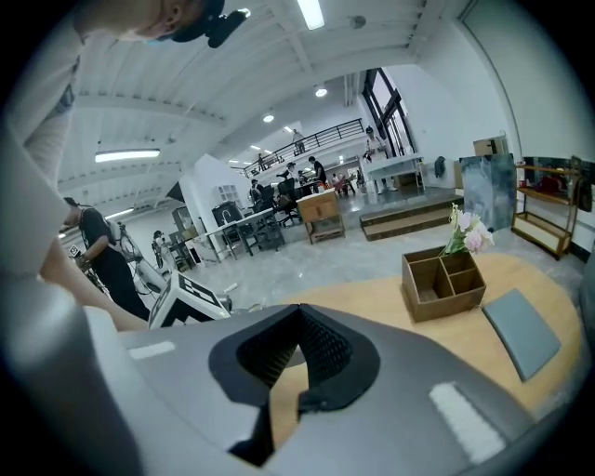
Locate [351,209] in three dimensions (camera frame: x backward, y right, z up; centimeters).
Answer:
(-235.6, 92.2, 47.2)

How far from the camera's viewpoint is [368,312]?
35.0cm

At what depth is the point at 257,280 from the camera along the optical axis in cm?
171.8

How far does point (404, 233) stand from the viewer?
4.851 feet

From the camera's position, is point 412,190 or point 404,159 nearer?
point 404,159

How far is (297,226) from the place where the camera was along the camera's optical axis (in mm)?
2611

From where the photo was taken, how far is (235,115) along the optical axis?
79.31 inches

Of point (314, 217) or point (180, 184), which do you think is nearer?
point (314, 217)

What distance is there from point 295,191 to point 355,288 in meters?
2.914

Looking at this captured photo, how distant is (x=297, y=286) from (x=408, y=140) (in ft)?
14.068

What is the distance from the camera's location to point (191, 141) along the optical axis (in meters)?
2.175

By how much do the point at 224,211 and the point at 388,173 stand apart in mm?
3657

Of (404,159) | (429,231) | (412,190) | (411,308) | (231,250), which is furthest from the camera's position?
(231,250)

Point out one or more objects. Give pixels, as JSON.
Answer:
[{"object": "wooden organiser", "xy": [443, 279]}]

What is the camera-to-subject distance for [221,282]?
2010 millimetres

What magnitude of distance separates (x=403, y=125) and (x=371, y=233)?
11.501 feet

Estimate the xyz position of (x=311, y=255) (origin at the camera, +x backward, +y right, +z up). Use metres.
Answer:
(-1.898, 0.172, -0.256)

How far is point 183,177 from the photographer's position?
10.139 feet
